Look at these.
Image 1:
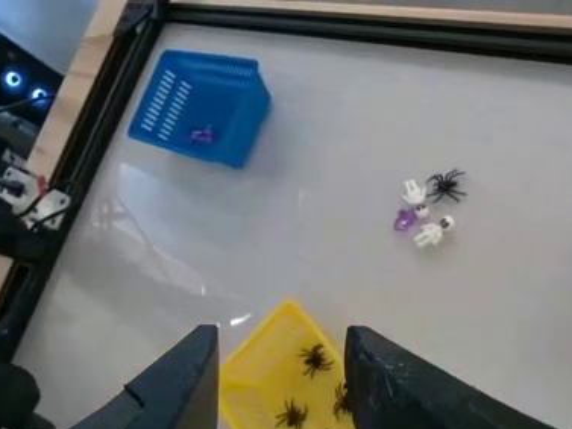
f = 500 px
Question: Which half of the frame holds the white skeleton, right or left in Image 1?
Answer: right

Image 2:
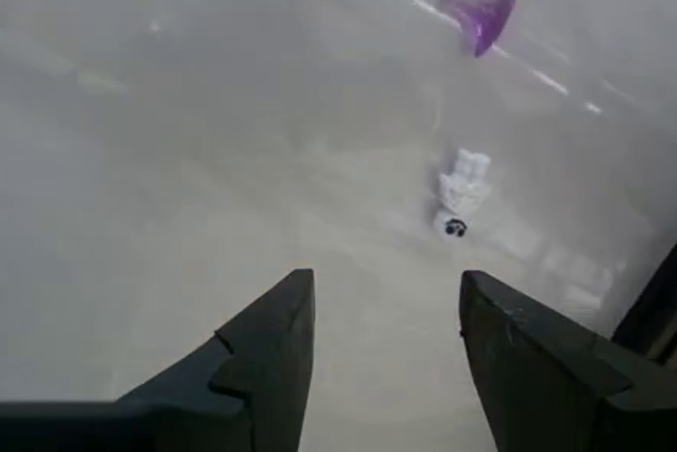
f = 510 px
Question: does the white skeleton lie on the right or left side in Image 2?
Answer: right

